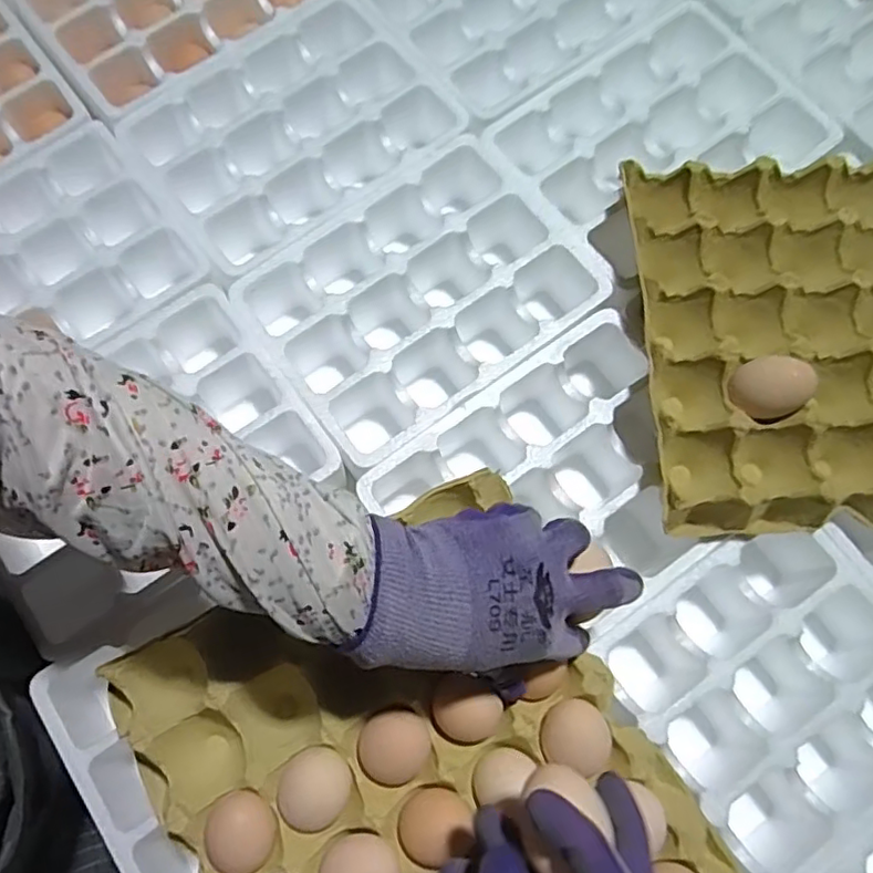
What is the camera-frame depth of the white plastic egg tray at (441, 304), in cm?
54.2
